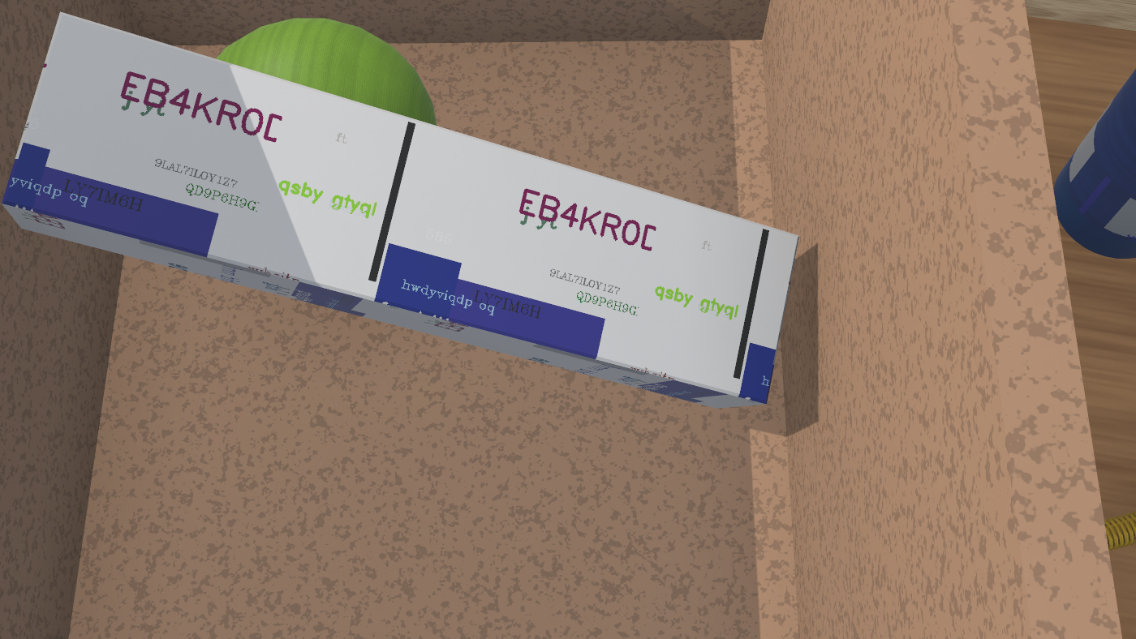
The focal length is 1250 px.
- Could you tell me how far apart pixel [194, 207] and the box near [394, 219] really are (centimetres)? Number only.
= 4.9
- Could you tell me how far apart pixel [131, 199] and pixel [763, 445] really are (centimetres)? Number only.
= 21.9
- Could you tell me how far apart pixel [326, 259] and pixel [218, 321] really are (centimetres)? Number only.
= 14.0
